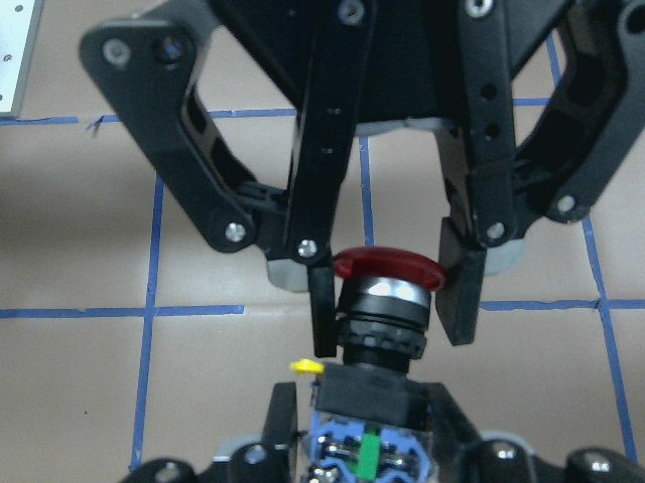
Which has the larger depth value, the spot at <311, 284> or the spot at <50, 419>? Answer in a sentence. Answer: The spot at <50, 419>, it's more distant.
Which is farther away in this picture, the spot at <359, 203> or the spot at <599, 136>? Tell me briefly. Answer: Farther: the spot at <359, 203>
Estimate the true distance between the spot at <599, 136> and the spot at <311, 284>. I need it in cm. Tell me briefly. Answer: Estimated: 9 cm.
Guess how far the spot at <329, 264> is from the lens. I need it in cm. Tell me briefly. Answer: 15 cm.
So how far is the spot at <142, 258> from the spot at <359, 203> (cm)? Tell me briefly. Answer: Somewhere around 25 cm.
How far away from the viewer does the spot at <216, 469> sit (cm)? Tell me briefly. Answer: Around 11 cm.
